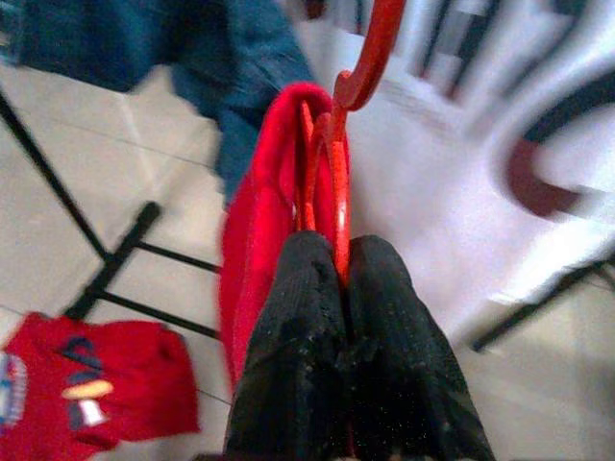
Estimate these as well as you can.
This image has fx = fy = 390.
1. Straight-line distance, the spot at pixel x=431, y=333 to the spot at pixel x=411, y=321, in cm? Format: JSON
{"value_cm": 0.4}
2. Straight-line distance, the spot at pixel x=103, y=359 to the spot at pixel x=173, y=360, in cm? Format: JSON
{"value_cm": 13.5}
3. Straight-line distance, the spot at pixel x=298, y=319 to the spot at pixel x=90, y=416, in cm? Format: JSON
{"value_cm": 80.7}
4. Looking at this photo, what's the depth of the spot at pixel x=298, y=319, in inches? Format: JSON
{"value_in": 2.4}
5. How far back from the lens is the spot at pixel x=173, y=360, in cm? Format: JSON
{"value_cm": 75.6}
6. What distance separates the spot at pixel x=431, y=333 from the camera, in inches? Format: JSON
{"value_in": 2.5}
